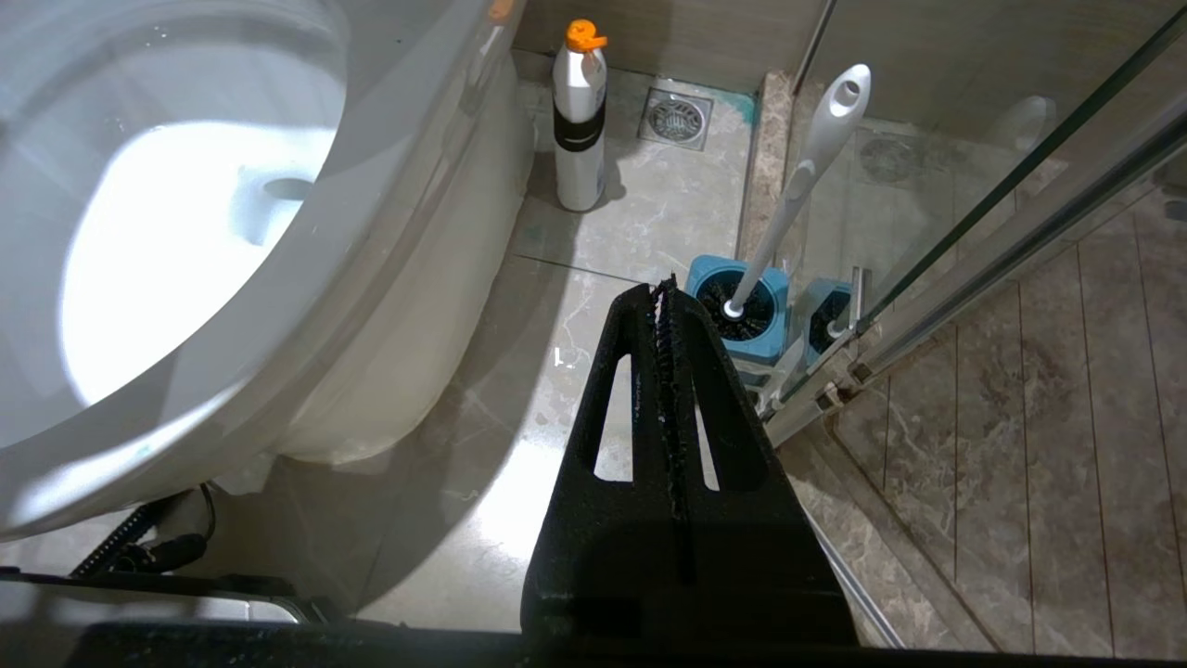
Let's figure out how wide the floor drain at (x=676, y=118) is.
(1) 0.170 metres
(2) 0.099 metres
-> 2
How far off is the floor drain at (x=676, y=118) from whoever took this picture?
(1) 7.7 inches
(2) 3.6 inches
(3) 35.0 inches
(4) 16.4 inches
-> 3
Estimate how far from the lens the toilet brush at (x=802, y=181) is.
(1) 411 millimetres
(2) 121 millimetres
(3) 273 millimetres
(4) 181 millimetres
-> 1
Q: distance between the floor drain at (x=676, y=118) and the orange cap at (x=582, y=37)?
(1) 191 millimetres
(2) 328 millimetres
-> 2
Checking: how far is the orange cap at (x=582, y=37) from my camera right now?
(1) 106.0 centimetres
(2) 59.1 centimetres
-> 2
